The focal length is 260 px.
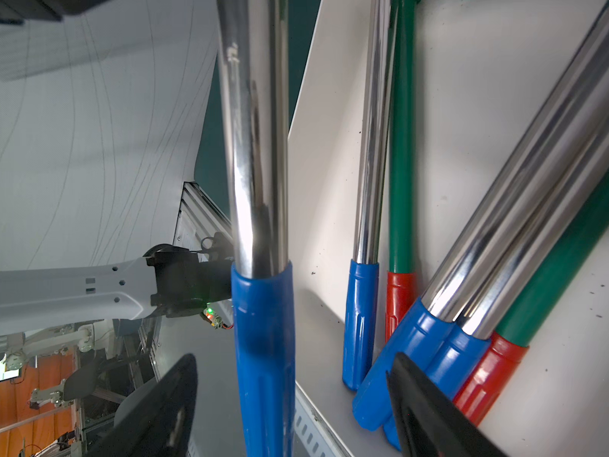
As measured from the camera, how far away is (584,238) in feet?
0.509

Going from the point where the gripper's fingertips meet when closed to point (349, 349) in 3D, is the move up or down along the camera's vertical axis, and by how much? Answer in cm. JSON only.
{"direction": "down", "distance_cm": 5.4}

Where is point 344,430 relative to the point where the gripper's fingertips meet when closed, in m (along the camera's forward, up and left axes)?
(0.112, -0.100, -0.037)

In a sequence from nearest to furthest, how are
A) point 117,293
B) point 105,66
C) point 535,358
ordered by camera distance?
1. point 535,358
2. point 117,293
3. point 105,66

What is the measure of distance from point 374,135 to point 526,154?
10.3cm

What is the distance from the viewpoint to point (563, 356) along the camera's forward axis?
17.8cm

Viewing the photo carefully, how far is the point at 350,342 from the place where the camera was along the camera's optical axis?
0.239 metres

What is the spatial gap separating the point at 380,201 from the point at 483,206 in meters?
0.082

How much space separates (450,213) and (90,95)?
1.817 ft

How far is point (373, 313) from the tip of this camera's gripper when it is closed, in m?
0.156

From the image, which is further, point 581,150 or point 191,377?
point 581,150

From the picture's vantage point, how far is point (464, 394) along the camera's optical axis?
18.9 centimetres

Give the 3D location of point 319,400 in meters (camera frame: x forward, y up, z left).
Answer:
(0.225, -0.139, -0.012)

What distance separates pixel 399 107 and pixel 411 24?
0.065 metres

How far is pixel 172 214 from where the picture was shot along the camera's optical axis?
0.586 metres

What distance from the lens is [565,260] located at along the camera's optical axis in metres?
0.159

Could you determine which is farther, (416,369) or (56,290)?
(56,290)

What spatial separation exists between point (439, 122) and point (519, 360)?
0.561 ft

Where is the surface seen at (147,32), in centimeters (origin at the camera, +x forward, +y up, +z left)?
(41.2, 31.3, 26.9)

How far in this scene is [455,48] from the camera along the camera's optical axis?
21.6 cm

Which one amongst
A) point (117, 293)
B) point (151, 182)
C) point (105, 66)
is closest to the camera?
point (117, 293)

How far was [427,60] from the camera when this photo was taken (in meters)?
0.230

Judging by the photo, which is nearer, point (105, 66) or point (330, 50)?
point (330, 50)

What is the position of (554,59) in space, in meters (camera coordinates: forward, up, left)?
(0.178, 0.103, -0.163)

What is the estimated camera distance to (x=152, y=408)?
0.240 feet

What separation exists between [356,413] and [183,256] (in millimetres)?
260

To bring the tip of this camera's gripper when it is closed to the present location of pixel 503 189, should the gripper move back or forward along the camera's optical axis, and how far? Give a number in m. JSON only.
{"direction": "forward", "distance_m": 0.049}
